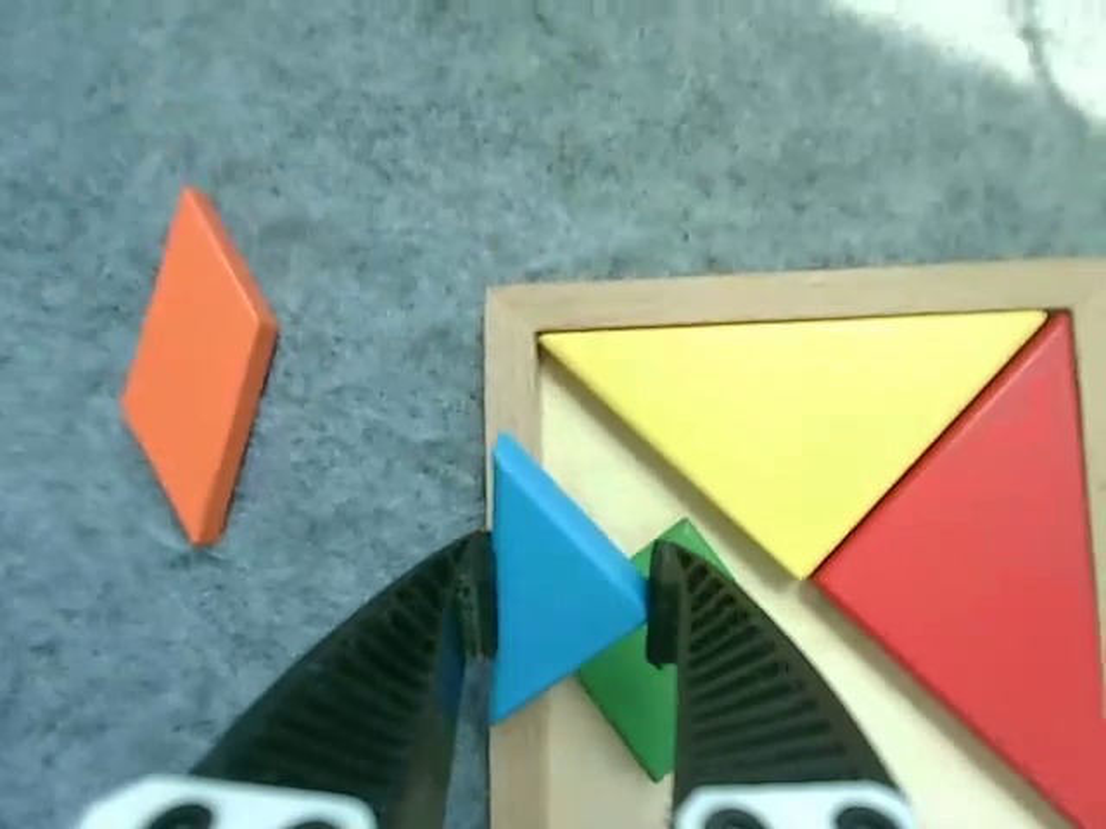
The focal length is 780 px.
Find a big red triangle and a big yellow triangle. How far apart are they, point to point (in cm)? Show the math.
Big red triangle: pixel (994, 553), depth: about 14.1 cm
Big yellow triangle: pixel (787, 415), depth: about 14.7 cm
Gap across the image: about 4.4 cm
Depth gap = 14.7 - 14.1 = 0.6 cm
Straight-line distance = sqrt(gap across the image^2 + depth gap^2) = sqrt(4.4^2 + 0.6^2) = 4.4 cm
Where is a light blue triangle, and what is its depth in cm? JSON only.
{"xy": [548, 563], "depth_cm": 12.2}
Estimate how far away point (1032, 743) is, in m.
0.138
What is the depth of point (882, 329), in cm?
14.7
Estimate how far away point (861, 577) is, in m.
0.143
